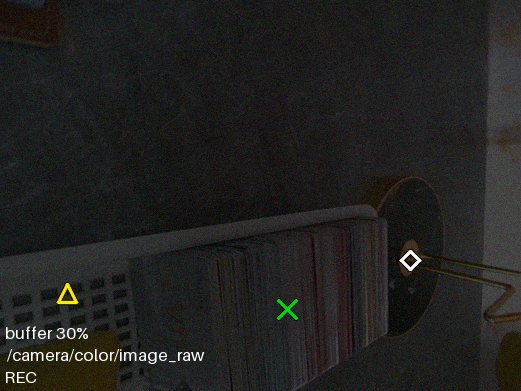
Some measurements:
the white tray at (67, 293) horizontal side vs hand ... left
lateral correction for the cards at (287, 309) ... left
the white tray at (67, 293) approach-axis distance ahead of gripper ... 0.064 metres
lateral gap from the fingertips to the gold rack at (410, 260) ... 0.094 metres to the right
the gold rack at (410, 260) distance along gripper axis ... 0.222 metres
